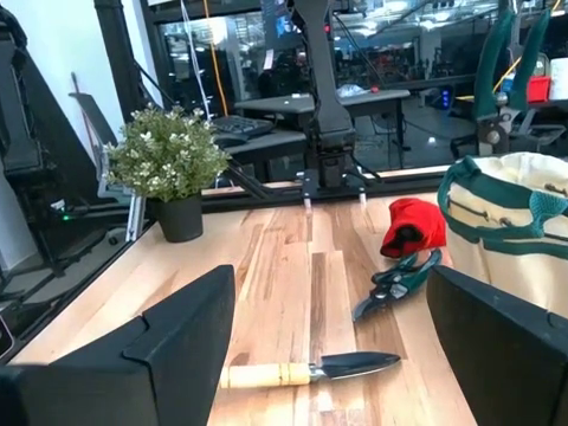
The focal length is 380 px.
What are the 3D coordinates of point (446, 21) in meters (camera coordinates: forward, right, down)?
(3.496, 1.525, -1.790)

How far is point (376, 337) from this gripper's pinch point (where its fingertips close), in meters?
0.288

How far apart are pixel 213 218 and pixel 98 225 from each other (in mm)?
259

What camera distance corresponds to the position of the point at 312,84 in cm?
71.2

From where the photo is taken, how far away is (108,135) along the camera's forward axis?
305.2 cm

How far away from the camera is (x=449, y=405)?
28.3 centimetres

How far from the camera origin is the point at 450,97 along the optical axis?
3.684 m

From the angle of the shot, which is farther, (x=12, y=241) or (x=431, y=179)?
(x=12, y=241)

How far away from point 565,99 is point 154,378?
2.620 m

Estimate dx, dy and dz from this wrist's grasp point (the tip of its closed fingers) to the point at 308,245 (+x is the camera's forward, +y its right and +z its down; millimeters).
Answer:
(476, 22, 31)

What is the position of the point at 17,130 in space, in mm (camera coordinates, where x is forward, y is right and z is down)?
(754, -510, -158)

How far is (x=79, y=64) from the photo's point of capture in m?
3.469

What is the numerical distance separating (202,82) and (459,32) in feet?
7.993

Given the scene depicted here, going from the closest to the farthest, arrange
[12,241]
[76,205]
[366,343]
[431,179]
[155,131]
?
[366,343] < [155,131] < [431,179] < [76,205] < [12,241]

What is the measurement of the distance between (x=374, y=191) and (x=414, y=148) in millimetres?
3383

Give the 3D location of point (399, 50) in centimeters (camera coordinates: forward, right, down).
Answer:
(367.3, 112.7, -158.6)

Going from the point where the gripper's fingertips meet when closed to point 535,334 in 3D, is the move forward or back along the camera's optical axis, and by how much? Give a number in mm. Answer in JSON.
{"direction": "back", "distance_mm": 45}

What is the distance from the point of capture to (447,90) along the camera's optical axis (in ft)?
12.051

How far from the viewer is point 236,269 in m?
0.545

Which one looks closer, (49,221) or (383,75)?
(49,221)

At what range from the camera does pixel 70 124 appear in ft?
10.645

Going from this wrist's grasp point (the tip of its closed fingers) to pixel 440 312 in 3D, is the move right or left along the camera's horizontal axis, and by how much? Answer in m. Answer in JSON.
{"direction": "right", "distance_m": 0.024}

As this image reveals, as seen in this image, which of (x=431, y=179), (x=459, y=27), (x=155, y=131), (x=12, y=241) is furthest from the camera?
(x=459, y=27)

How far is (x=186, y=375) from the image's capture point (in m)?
0.072

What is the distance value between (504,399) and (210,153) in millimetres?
572

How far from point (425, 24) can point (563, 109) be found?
183.8 cm

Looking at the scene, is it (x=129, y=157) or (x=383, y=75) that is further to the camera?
(x=383, y=75)
